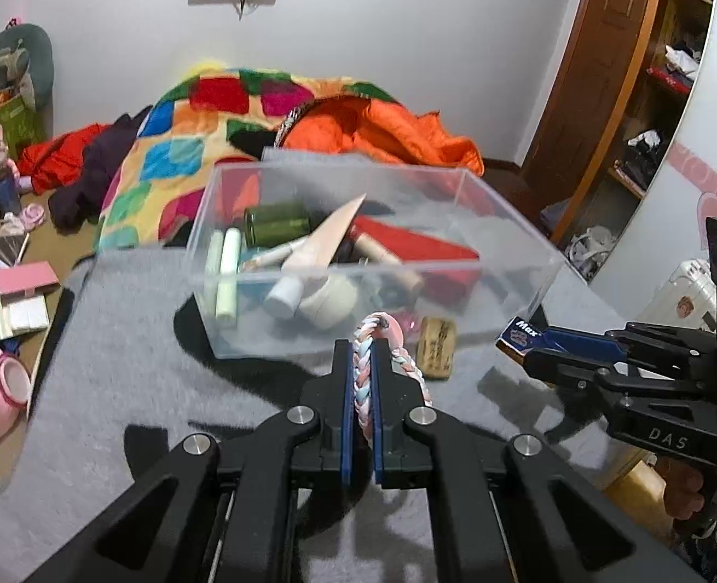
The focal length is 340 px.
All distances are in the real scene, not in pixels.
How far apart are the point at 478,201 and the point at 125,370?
340 millimetres

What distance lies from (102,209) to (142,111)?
577mm

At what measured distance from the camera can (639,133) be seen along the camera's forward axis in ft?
3.23

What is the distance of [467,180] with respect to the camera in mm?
330

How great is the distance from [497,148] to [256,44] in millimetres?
1822

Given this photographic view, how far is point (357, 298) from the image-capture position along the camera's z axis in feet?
0.65

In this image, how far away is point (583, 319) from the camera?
11.57 inches

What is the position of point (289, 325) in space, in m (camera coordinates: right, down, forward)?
(-0.042, 0.021, 0.202)

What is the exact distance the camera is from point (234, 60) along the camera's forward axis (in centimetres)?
127.2

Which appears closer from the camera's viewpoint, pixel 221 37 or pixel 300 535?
pixel 300 535

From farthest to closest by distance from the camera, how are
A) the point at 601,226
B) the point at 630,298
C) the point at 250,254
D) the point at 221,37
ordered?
the point at 601,226
the point at 221,37
the point at 630,298
the point at 250,254

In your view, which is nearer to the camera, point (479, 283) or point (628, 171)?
point (479, 283)

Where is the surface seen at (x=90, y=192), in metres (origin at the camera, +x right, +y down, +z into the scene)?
(-0.636, -0.215, 0.581)

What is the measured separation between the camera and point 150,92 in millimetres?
1216

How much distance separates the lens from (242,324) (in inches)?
7.57

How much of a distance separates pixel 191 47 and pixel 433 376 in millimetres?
1732

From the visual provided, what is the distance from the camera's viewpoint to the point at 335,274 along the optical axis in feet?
0.59
